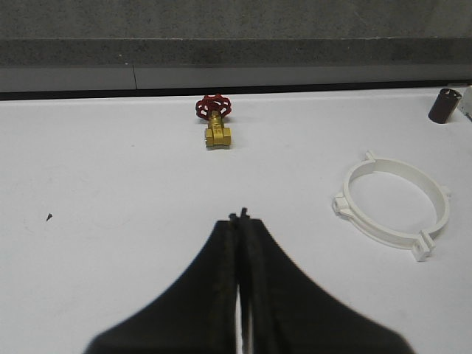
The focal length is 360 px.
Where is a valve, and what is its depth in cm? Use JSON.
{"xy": [212, 108], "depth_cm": 51.9}
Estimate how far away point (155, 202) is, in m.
0.425
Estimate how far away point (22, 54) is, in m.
0.506
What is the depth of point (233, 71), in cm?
58.2
